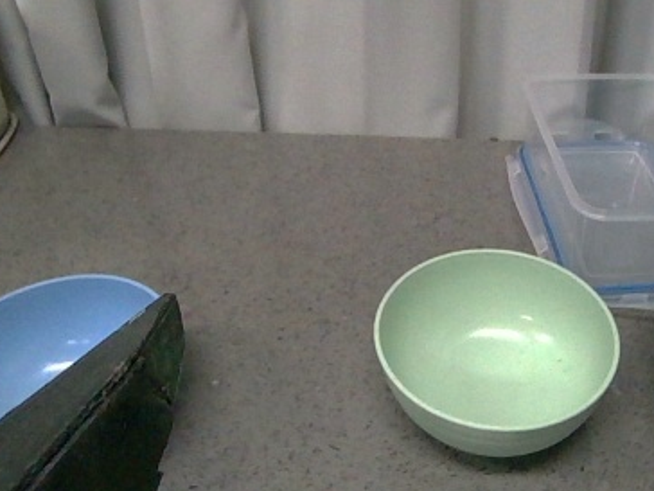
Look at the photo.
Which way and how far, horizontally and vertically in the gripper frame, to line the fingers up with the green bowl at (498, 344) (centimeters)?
Move 4.9cm right and 25.7cm down.
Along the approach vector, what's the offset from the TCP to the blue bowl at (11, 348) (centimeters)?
That'd be 22.9cm.
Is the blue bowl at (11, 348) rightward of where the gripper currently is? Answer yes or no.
No
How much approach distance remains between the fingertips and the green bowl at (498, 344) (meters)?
Around 0.250m to go.
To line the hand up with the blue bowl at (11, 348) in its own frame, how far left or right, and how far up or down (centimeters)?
Go 24.2cm left and 24.2cm down.
